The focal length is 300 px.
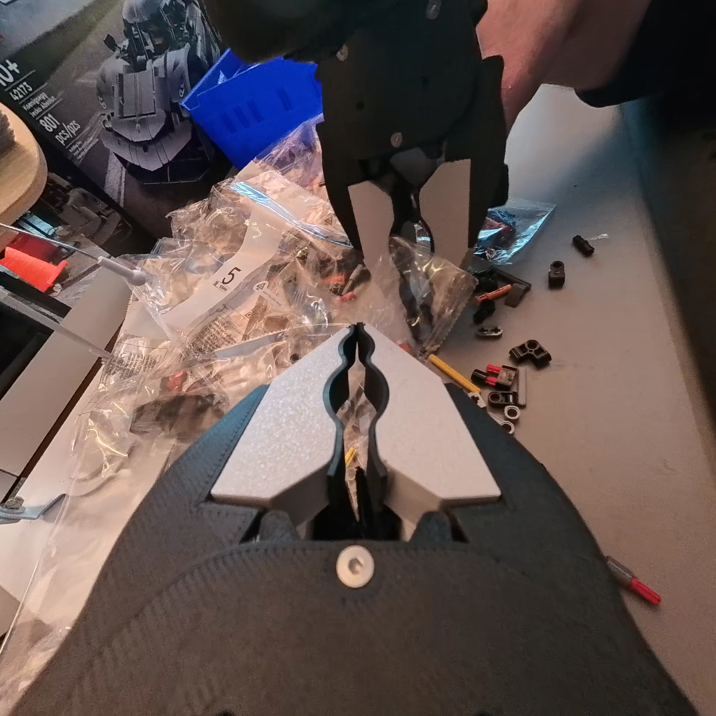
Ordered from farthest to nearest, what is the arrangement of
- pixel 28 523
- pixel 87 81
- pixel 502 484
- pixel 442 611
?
pixel 87 81 > pixel 28 523 > pixel 502 484 > pixel 442 611

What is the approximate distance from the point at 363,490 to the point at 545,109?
0.375m

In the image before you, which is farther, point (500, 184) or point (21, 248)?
point (21, 248)

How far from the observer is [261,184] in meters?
0.307

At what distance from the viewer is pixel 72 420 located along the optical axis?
306mm

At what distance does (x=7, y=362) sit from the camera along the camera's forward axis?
0.882m

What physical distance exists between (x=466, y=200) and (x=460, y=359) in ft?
0.301

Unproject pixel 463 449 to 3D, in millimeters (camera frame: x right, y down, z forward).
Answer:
(26, 23, 74)

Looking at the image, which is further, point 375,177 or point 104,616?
point 375,177

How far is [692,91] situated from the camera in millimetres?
201

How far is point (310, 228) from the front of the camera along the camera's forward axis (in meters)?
0.277

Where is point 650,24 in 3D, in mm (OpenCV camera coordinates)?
(161, -184, 166)

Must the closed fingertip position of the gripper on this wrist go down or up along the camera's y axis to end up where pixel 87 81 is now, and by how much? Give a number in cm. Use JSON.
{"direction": "up", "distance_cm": 28.7}

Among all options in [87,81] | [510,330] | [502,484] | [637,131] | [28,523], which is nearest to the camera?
[502,484]

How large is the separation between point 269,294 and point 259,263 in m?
0.046

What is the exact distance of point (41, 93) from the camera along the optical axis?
29.7 cm

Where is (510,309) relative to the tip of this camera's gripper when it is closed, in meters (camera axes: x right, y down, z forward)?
(0.101, -0.016, 0.047)

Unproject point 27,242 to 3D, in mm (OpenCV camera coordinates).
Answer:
(-2885, -1003, 2619)

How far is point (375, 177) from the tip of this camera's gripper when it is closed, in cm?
8.4

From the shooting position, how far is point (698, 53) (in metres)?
0.174

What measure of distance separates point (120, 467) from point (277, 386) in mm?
242

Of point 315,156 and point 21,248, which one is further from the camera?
point 21,248

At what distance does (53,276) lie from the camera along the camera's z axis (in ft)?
8.422

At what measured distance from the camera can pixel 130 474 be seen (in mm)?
241

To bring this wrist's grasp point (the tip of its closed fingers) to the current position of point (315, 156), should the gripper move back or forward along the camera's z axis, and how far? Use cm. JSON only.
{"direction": "forward", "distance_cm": 18.4}

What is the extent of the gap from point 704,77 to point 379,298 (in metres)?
0.249

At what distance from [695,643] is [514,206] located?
0.260 m
